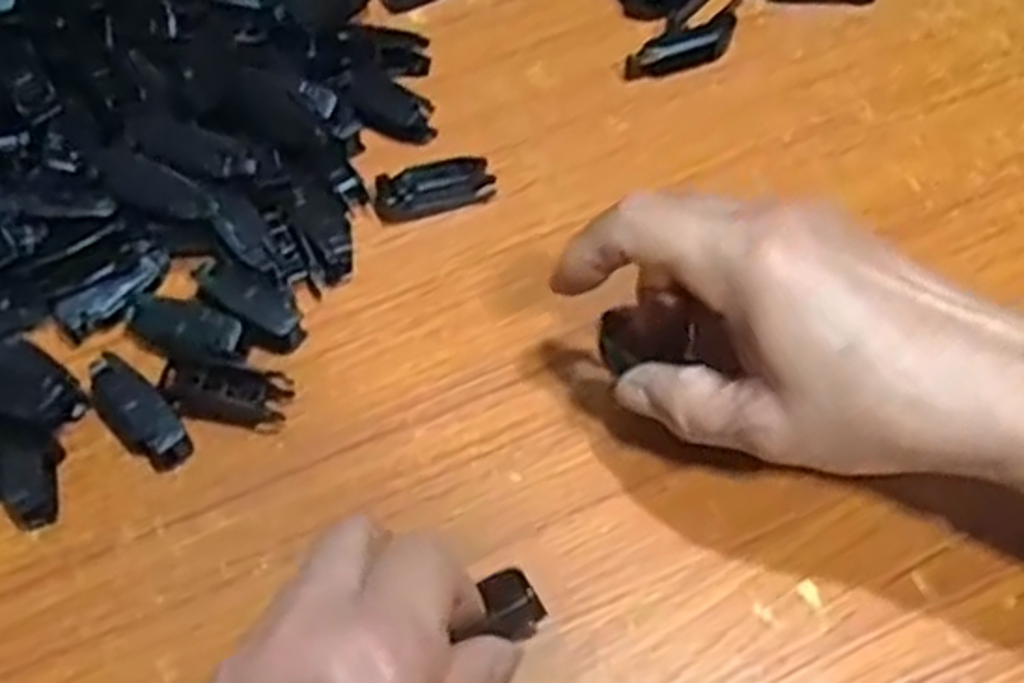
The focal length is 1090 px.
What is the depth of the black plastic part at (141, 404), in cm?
40.5
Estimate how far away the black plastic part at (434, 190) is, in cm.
45.6
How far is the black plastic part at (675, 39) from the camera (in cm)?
50.2
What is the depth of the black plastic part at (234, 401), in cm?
40.9
